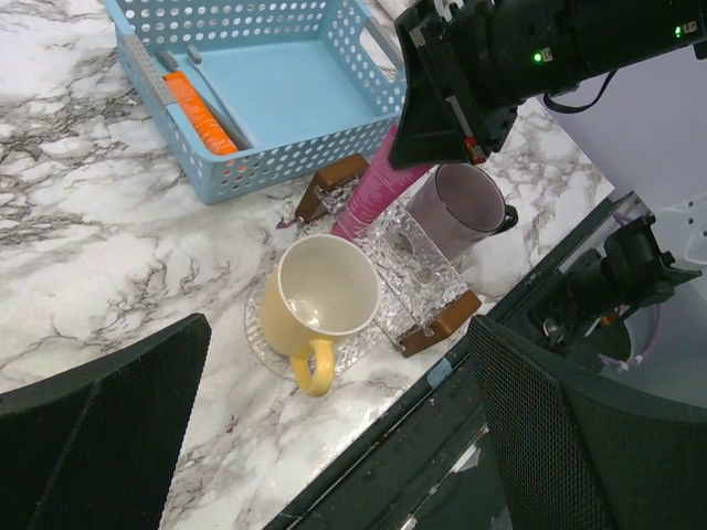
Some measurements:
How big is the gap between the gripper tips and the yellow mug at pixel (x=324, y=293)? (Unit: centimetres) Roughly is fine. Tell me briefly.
Measured from the fingertips, the yellow mug at pixel (x=324, y=293) is 24 centimetres away.
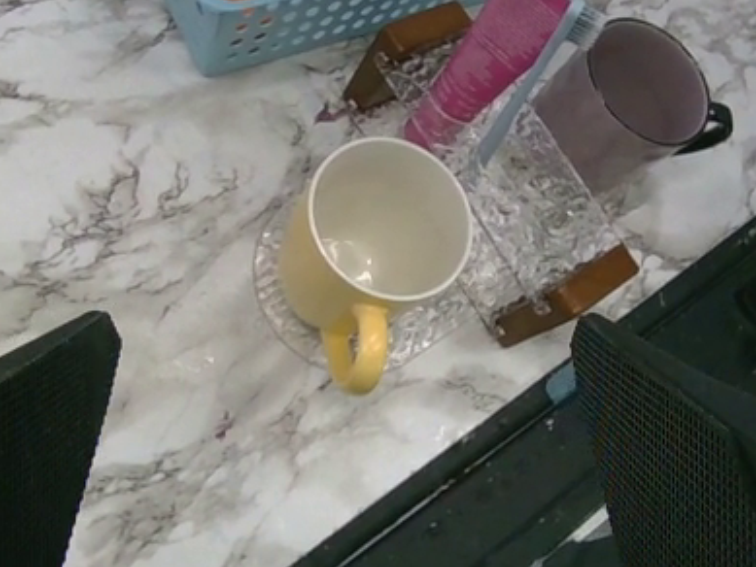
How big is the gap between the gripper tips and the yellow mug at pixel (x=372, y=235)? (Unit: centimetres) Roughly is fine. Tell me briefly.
Measured from the fingertips, the yellow mug at pixel (x=372, y=235) is 28 centimetres away.
